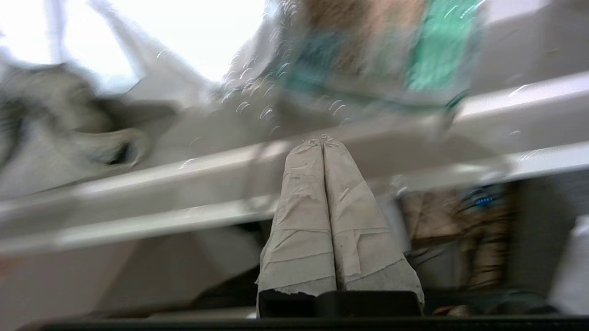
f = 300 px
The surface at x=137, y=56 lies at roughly 377 millimetres from the camera.
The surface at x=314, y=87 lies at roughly 278 millimetres from the camera.
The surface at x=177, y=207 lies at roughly 280 millimetres from the camera.
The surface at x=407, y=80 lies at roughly 244 millimetres from the camera.
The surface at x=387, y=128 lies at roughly 256 millimetres from the camera.
